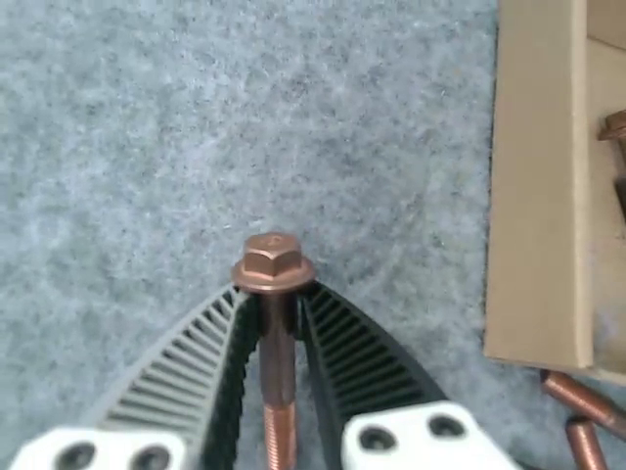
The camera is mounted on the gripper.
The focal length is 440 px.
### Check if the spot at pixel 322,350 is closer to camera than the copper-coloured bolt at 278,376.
Yes

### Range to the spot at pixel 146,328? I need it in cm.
13.3 cm

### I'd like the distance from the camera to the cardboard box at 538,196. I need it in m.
0.142 m

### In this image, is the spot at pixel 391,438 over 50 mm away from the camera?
Yes

